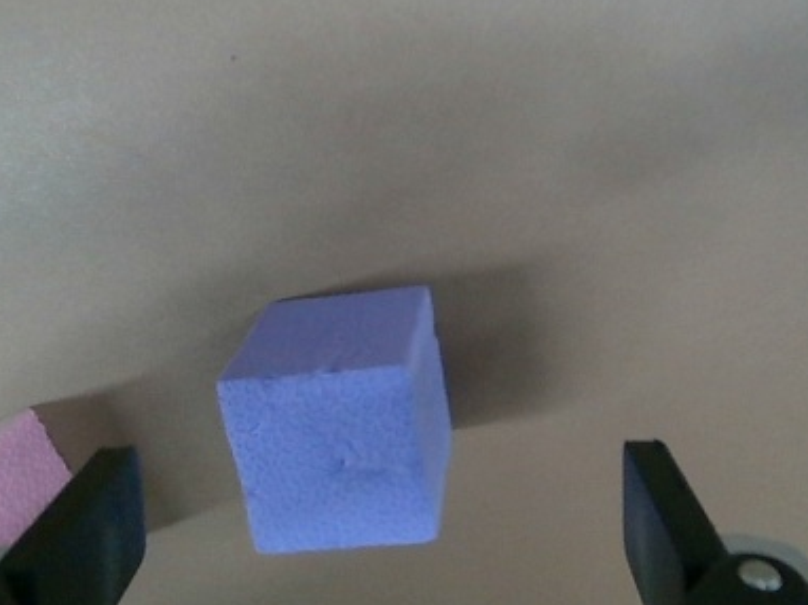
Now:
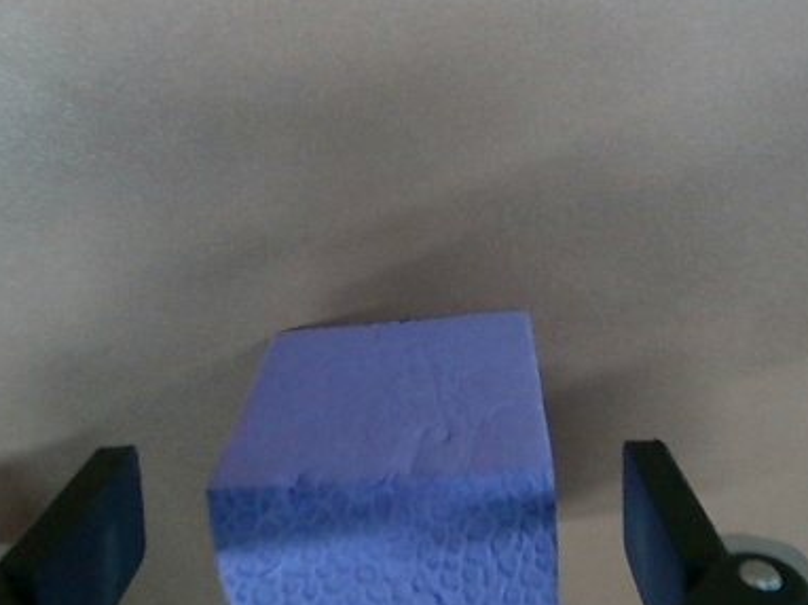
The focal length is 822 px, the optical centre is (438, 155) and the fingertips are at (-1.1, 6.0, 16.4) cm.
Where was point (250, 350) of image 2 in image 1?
[254, 314]
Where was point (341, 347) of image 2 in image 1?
[310, 308]
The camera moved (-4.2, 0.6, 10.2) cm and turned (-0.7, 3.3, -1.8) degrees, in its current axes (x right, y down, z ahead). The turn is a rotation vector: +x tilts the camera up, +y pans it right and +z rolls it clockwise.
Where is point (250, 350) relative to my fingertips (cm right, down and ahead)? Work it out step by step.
In image 1: (254, 314)
Lens distortion: small
With the camera's turn undone = (254, 314) rotated by (0.7, -3.3, 1.8) degrees = (199, 299)
Shift in x = 199 - 250 = -51 px
Pixels from centre = 199 - 438 = -239 px
Depth = (focal length · move right - pixels from centre · move ahead) / shift = (822 · (-4.2) - (-239) · 10.2) / (-51) = (-3452.4 - (-2437.8)) / (-51) = -1014.6 / (-51) = 19.9 cm
Right of the camera = (x - centre x) · depth / focal length = (250 - 438) · 19.9 / 822 = -4.6 cm
Down from the camera = (y - centre y) · depth / focal length = (350 - 155) · 19.9 / 822 = 4.7 cm
Offset = (right, down, depth) - fingertips = (-4.6, 4.7, 19.9) - (-1.1, 6.0, 16.4) = (-3.5, -1.3, 3.5) cm
Between the fingers? no
